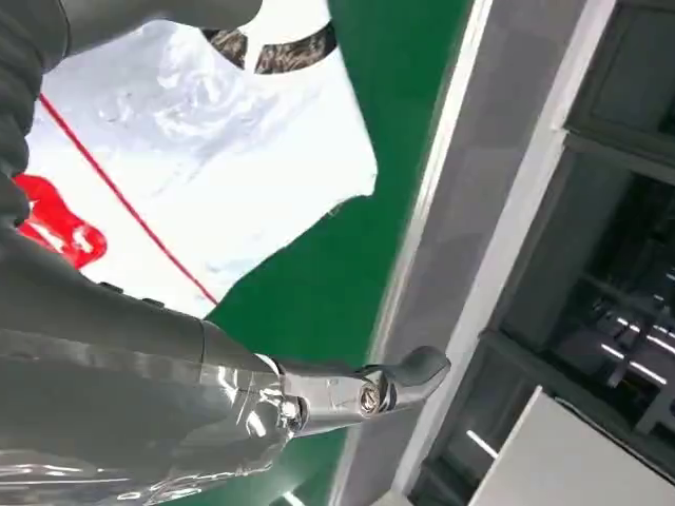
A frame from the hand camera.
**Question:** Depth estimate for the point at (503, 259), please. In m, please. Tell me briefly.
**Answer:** I'd estimate 2.74 m.

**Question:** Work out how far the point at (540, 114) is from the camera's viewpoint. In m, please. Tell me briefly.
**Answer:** Approximately 2.30 m.

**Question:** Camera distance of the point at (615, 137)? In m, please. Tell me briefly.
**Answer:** About 2.32 m.

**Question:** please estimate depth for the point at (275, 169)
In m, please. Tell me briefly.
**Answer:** It's 0.40 m away.

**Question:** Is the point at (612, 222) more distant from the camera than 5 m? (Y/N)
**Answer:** N

